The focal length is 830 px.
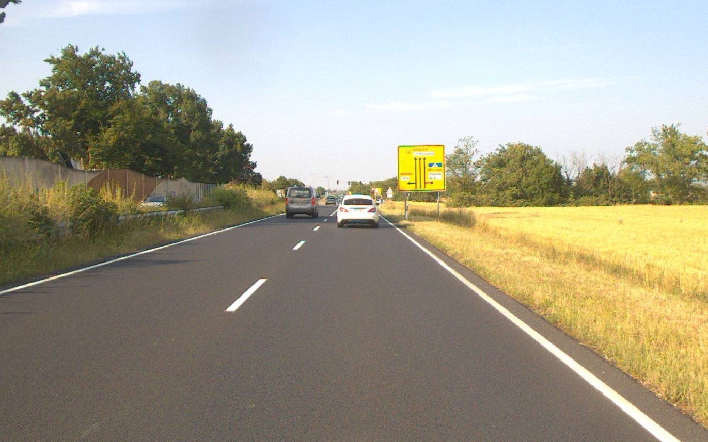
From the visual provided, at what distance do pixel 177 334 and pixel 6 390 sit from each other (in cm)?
264

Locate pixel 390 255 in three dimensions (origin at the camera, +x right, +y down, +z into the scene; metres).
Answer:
(0.91, 0.81, 21.05)

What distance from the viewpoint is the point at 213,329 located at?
31.1ft

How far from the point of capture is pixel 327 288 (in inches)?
540

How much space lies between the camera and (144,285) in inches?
549

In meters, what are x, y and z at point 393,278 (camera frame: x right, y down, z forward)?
(0.73, 1.01, 15.37)

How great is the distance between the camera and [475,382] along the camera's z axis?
6.90m

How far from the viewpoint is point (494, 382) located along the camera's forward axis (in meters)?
6.91

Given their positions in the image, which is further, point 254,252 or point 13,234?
point 254,252

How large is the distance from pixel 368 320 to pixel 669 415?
475 centimetres

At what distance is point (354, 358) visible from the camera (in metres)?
7.86

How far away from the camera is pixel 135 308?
36.8 feet

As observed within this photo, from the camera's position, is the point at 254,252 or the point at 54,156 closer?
the point at 254,252

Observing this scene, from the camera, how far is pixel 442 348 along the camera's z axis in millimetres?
8330

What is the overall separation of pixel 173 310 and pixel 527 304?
5031 mm

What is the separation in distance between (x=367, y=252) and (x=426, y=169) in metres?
39.6

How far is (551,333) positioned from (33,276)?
9.84 meters

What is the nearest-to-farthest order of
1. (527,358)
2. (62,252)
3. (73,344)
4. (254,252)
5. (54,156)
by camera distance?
(527,358) → (73,344) → (62,252) → (254,252) → (54,156)

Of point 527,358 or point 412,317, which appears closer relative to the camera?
point 527,358

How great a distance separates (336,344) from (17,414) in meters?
3.43

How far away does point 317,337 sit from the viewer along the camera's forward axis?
9.16 metres

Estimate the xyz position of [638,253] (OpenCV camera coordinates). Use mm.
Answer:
(7903, 859, 23081)

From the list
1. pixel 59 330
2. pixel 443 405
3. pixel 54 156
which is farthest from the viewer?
pixel 54 156
